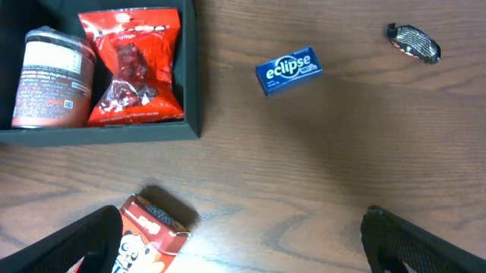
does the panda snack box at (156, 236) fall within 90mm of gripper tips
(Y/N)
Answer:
N.
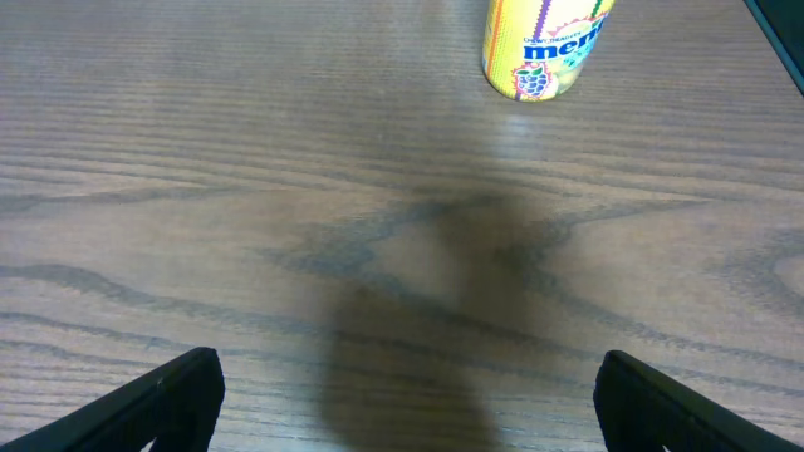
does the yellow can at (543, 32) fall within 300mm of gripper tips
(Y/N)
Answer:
Y.
